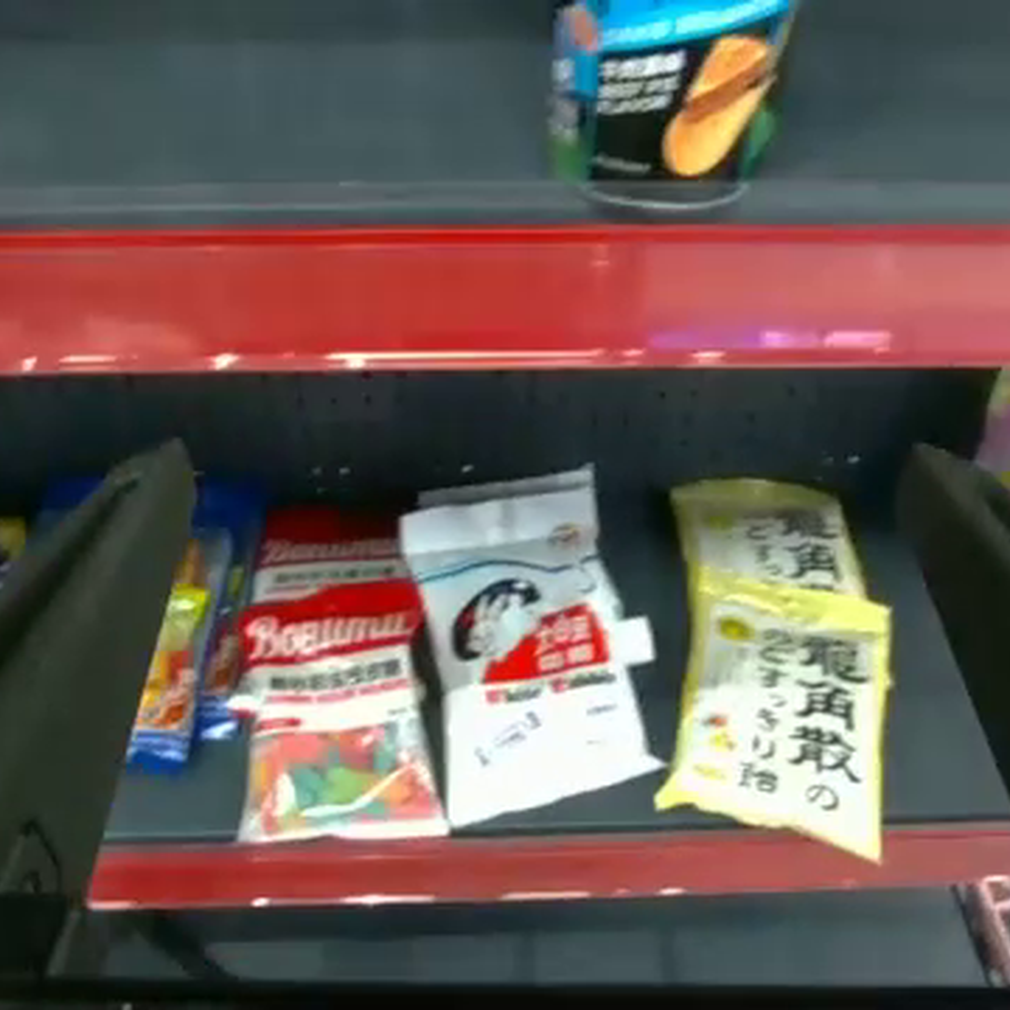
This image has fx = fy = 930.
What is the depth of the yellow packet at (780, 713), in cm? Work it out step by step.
Real span ≈ 12.8 cm
Opposite edges: (683, 696), (882, 731)
Apparent span = √((882 − 683)² + (731 − 696)²) = 202 px
Depth = focal length × real span / apparent span = 930 × 12.8 / 202 = 58.9 cm
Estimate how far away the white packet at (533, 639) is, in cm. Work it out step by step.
Real span ≈ 21.1 cm
Opposite edges: (509, 501), (561, 796)
Apparent span = √((561 − 509)² + (796 − 501)²) = 300 px
Depth = focal length × real span / apparent span = 930 × 21.1 / 300 = 65.4 cm
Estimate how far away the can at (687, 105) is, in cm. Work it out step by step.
Real span ≈ 6.3 cm
Opposite edges: (551, 105), (778, 105)
Apparent span = 778 − 551 = 227 px
Depth = focal length × real span / apparent span = 930 × 6.3 / 227 = 25.8 cm
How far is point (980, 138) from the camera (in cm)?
29.3
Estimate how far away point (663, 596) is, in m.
0.698
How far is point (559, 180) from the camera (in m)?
0.273
